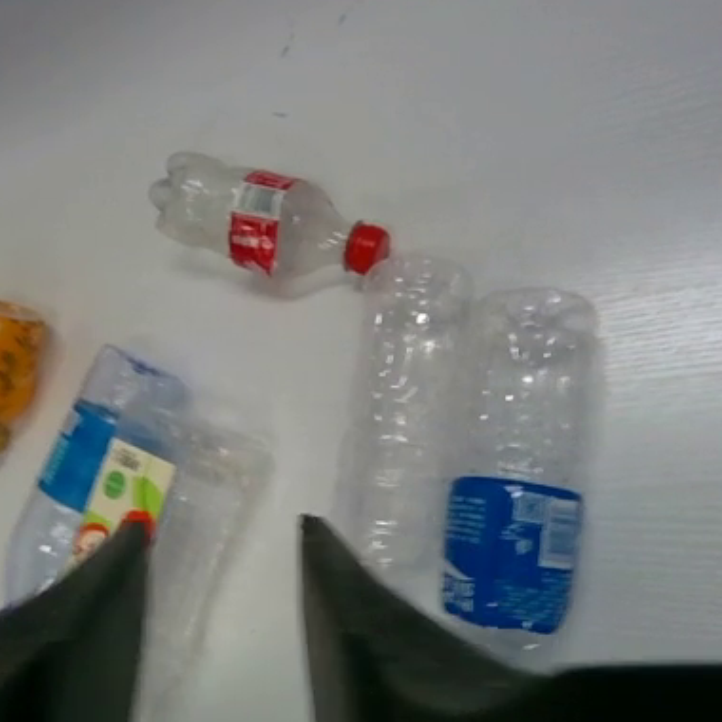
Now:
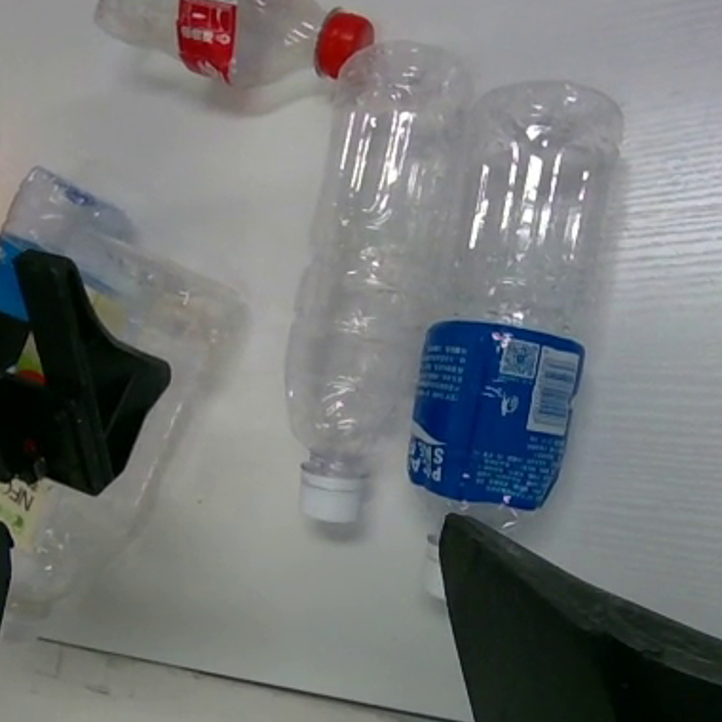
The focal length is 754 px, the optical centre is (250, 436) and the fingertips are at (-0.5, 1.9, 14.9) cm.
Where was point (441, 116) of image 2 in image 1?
[450, 311]
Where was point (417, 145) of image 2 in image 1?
[433, 335]
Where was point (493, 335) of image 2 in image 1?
[506, 488]
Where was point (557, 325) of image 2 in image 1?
[558, 479]
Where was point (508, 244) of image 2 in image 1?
[512, 414]
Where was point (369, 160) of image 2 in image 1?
[395, 347]
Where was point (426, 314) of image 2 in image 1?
[448, 469]
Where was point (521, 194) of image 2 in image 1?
[520, 374]
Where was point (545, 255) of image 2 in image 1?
[543, 423]
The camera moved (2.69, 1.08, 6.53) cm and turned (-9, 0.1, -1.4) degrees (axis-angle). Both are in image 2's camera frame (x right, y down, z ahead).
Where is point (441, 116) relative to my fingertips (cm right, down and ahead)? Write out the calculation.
Match in image 1: (450, 311)
Lens distortion: small
With the camera's turn undone = (450, 311) rotated by (9, -0.1, 1.4) degrees = (461, 190)
Shift in y = 190 − 116 = 74 px
Pixels from centre = 190 − 436 = -246 px
Depth = (focal length × move down − pixels from centre × move ahead) ÷ shift = (754 × 1.08 − (-246) × 6.53) ÷ 74 = (814.32 − (-1606.38)) ÷ 74 = 2420.7 ÷ 74 = 32.7 cm
Right of the camera ≈ 8.4 cm
Down from the camera ≈ -14.0 cm
From the fingertips = (right, down, depth) − fingertips = (8.4, -14.0, 32.7) − (-0.5, 1.9, 14.9) = (8.9, -15.9, 17.8) cm
If I closed now, would that point be between the fingertips? no
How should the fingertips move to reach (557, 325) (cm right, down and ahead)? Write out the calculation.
Match in image 1: (558, 479)
Lens distortion: small
With the camera's turn undone = (558, 479) rotated by (9, -0.1, 1.4) degrees = (558, 368)
Shift in y = 368 − 325 = 43 px
Pixels from centre = 368 − 436 = -68 px
Depth = (focal length × move down − pixels from centre × move ahead) ÷ shift = (754 × 1.08 − (-68) × 6.53) ÷ 43 = (814.32 − (-444.04)) ÷ 43 = 1258.36 ÷ 43 = 29.3 cm
Right of the camera = (x − centre x) × depth ÷ focal length = (557 − 250) × 29.3 ÷ 754 = 11.9 cm
Down from the camera = (y − centre y) × depth ÷ focal length = (325 − 436) × 29.3 ÷ 754 = -4.3 cm
From the fingertips = (right, down, depth) − fingertips = (11.9, -4.3, 29.3) − (-0.5, 1.9, 14.9) = (12.4, -6.2, 14.4) cm
If I closed now, would that point be between the fingertips? no
